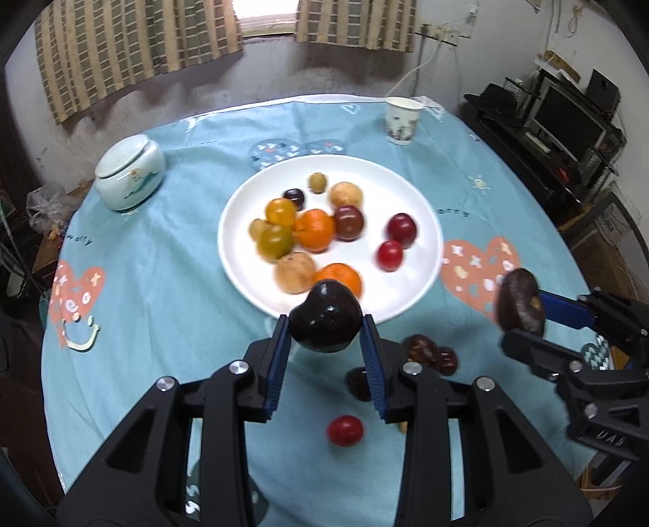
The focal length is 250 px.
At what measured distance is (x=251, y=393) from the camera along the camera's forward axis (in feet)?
0.23

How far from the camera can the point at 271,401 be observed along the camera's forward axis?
0.07 meters

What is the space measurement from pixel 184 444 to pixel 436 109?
2.413ft

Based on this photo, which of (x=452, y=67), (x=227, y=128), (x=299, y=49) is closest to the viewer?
(x=227, y=128)

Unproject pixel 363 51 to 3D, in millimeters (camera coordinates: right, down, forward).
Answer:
(162, -857, 762)

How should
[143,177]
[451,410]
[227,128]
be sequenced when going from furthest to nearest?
[227,128] → [143,177] → [451,410]

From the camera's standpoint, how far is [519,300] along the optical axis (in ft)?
0.33

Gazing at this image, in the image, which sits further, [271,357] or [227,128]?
[227,128]

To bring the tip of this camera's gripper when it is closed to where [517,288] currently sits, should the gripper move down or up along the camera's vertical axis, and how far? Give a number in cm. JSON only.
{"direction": "up", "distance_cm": 1.8}

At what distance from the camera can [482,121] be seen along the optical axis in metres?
0.91

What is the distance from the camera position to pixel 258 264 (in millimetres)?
266

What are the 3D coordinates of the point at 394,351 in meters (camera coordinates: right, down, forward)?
(0.028, 0.038, 0.092)

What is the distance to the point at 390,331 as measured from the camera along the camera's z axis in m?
0.24

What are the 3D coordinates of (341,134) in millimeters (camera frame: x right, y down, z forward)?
(33, -230, 425)

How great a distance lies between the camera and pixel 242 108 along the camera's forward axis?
480 millimetres

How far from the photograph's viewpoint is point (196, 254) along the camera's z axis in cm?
27.0

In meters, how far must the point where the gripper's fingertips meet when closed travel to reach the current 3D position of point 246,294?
0.11

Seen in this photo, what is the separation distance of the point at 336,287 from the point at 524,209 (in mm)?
434

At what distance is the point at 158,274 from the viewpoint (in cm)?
25.6

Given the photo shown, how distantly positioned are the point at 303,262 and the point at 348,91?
3.361 feet

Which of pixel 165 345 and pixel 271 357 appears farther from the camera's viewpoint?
pixel 165 345

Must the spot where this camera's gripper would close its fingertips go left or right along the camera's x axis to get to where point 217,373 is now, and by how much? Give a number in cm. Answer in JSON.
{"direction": "left", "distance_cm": 3.6}

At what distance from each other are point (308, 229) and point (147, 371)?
234 millimetres

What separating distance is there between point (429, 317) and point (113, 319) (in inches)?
14.65

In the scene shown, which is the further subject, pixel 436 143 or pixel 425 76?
pixel 425 76

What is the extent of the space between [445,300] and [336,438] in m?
0.19

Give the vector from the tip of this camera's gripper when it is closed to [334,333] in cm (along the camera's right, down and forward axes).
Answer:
(0.5, -0.1, -2.3)
